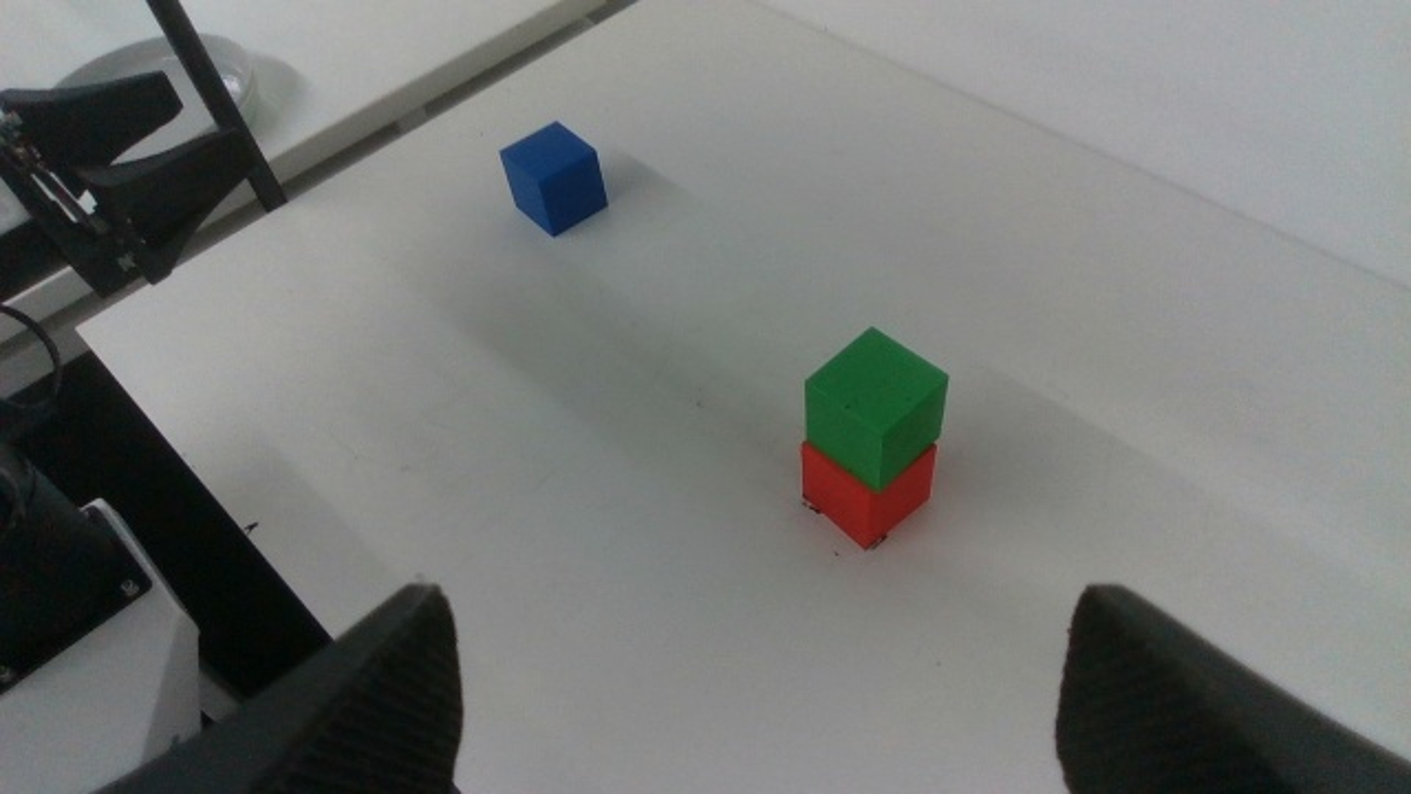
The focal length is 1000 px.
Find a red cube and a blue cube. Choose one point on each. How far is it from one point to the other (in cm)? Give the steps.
Red cube: at (860, 508), depth ≈ 51.0 cm
Blue cube: at (552, 162), depth ≈ 68.5 cm
Offset across the image ≈ 28.5 cm
Depth offset = 68.5 - 51.0 = 17.5 cm
Total distance = √(offset across the image² + depth offset²) = √(28.5² + 17.5²) = 33.4 cm
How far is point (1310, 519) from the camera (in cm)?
52.4
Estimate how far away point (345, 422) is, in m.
0.625
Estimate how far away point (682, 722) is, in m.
0.487
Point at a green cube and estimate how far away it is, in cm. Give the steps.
Pixel: (874, 395)
Opposite edges: (828, 453), (921, 360)
Size in the image = √((921 - 828)² + (453 - 360)²) = 132 px
True size ≈ 6.5 cm
Distance = focal length · true size / size in the image = 1000 · 6.5 / 132 = 49.2 cm
